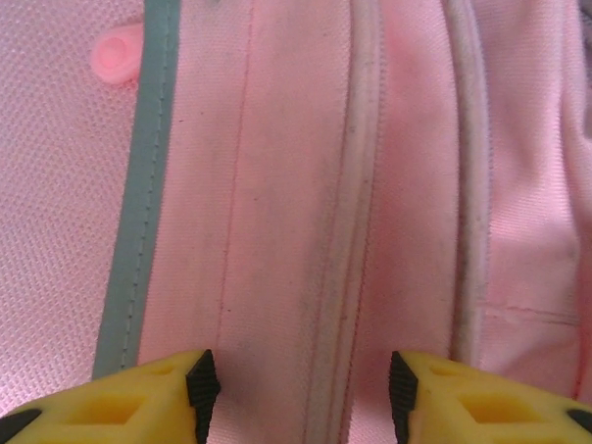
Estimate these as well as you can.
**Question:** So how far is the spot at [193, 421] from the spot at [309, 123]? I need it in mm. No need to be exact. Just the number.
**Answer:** 70

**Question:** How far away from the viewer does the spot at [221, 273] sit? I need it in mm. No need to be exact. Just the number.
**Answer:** 100

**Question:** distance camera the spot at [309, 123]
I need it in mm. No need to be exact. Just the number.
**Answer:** 92

